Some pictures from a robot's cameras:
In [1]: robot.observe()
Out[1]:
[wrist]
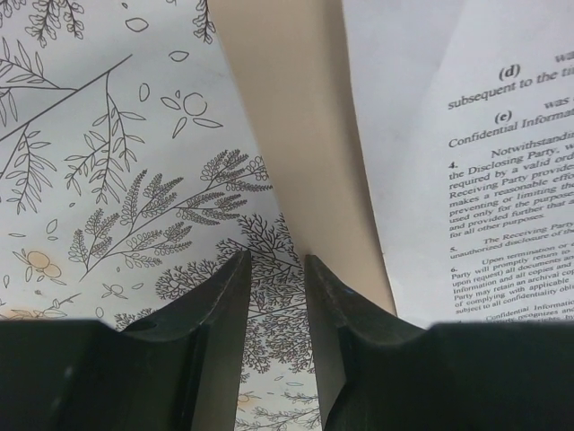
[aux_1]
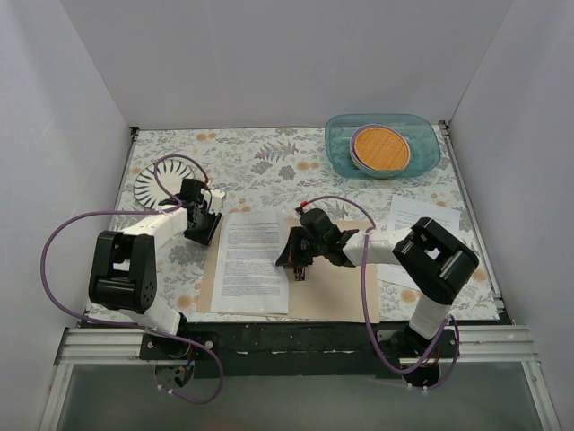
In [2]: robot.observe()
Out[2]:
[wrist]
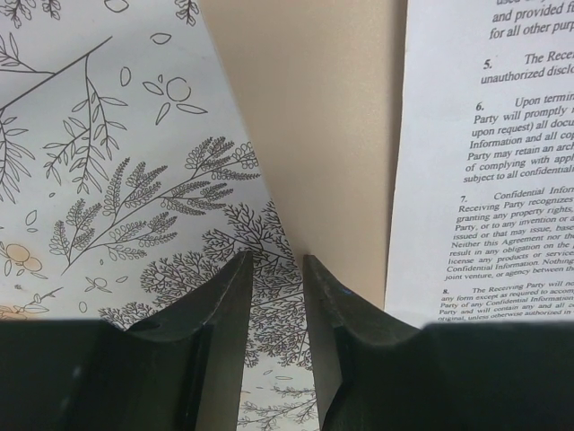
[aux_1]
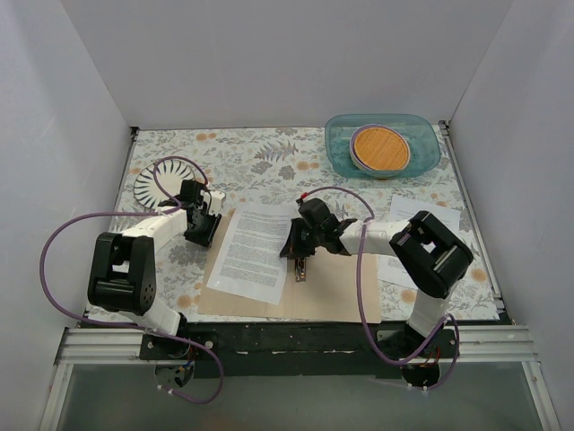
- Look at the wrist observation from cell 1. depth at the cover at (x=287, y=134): 12.6 cm
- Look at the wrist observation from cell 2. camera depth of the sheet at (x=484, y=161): 12.7 cm
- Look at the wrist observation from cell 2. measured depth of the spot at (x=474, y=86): 11.5 cm
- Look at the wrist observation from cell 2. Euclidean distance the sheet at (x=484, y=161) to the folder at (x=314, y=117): 6.5 cm
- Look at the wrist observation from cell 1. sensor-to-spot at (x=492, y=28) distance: 10.5 cm
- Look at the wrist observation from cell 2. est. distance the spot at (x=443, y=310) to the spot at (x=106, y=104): 16.5 cm
